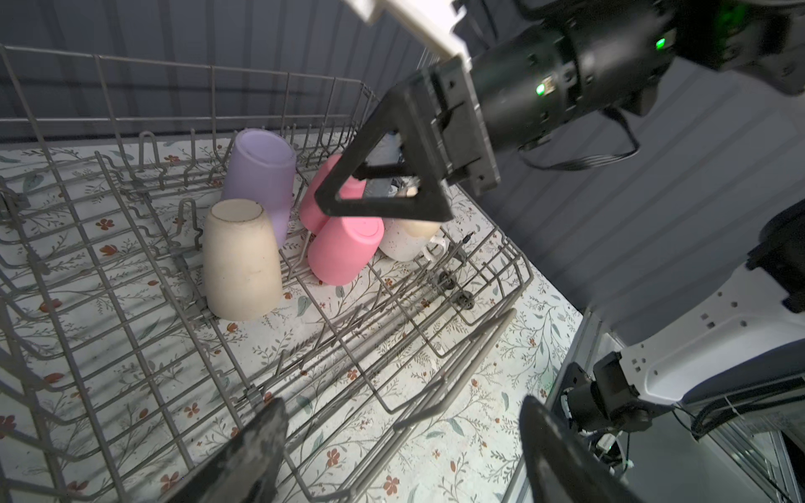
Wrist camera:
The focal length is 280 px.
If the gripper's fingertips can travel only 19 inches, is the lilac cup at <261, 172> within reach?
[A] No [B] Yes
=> B
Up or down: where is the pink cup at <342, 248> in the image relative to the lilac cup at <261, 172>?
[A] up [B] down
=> B
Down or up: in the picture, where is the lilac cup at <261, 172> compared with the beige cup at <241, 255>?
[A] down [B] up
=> B
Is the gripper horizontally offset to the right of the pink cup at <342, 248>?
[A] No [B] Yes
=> B
